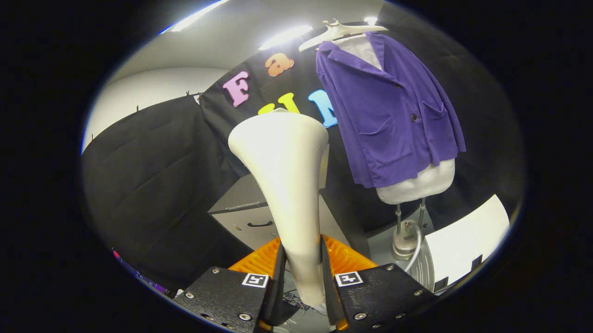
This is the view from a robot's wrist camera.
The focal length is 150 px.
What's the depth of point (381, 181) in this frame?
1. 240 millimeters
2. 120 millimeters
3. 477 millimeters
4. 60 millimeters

3.

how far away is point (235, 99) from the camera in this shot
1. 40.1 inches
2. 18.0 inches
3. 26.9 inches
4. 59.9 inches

1.

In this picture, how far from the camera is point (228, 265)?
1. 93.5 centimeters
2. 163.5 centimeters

1.

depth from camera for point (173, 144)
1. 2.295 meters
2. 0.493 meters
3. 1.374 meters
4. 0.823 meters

4.

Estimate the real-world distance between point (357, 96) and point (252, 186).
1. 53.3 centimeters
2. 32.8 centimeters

1.

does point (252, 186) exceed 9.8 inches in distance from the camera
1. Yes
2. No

1.

